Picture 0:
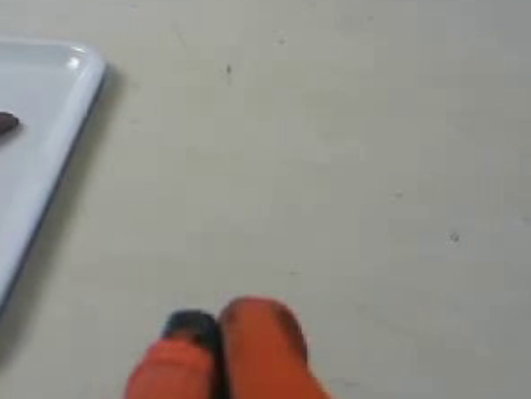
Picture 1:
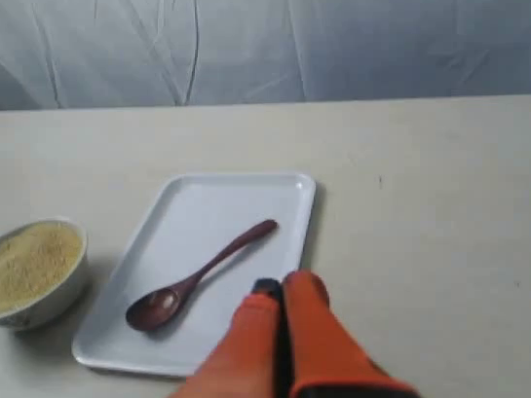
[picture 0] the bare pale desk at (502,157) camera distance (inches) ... 18
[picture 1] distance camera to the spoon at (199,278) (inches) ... 19
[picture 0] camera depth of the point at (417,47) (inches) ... 22
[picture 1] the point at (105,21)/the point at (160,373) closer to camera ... point at (160,373)
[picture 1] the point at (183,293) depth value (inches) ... 18
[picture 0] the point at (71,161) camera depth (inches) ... 18
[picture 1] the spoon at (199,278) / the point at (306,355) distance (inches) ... 16
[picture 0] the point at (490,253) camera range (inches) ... 16
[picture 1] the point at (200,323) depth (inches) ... 18
